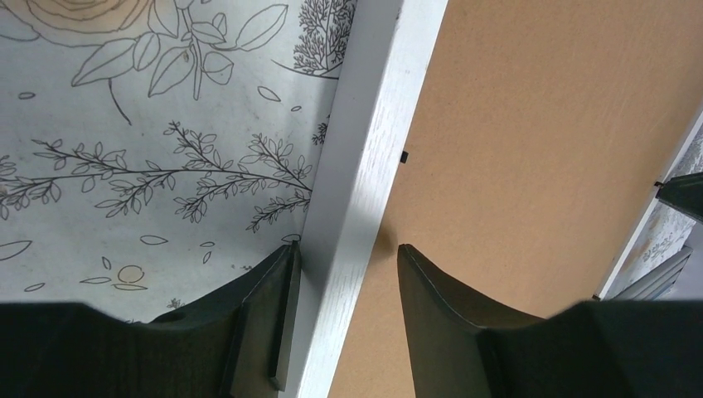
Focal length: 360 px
(1) Straight-line distance, pixel (623, 194) to pixel (444, 65) (centimeters)?
Solution: 23.1 cm.
(2) Straight-line distance, pixel (148, 298) to pixel (412, 84) (centimeters)?
Solution: 11.9 cm.
(3) Straight-line distance, pixel (386, 80) to pixel (268, 45) (centimeters)?
Solution: 4.0 cm.
